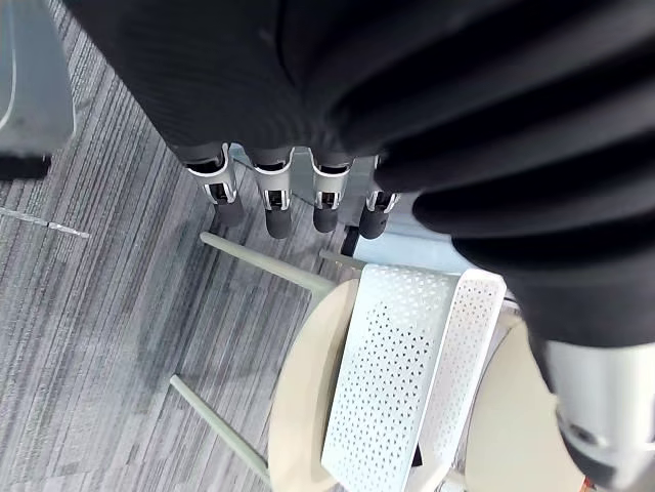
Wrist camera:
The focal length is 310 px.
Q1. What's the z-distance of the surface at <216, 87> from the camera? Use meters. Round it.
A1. around 0.07 meters

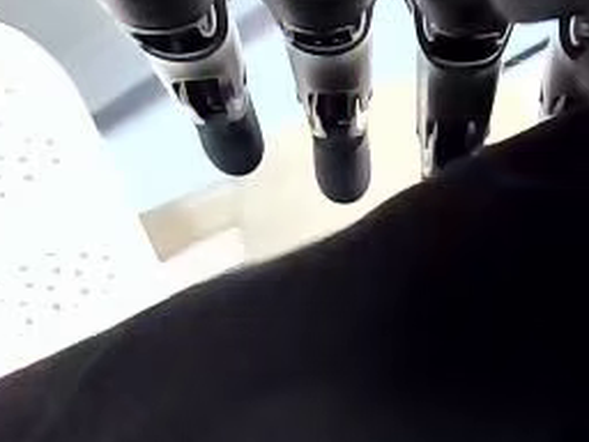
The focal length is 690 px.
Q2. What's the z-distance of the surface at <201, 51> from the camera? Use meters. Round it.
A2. around 0.12 meters

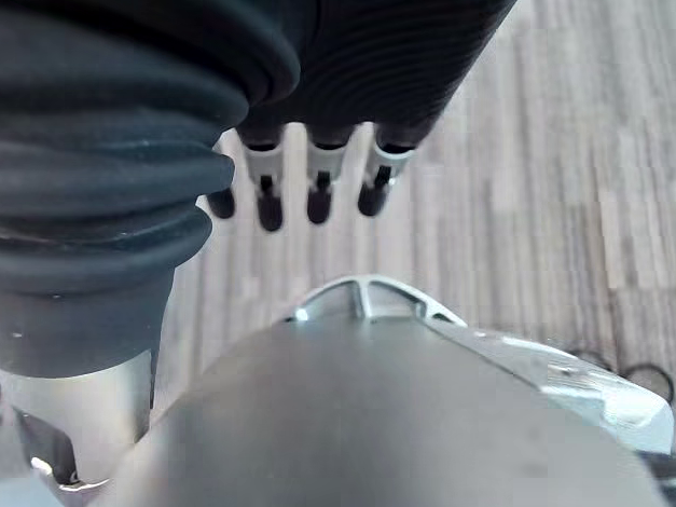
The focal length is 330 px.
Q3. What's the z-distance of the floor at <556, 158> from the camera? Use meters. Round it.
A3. around 0.58 meters

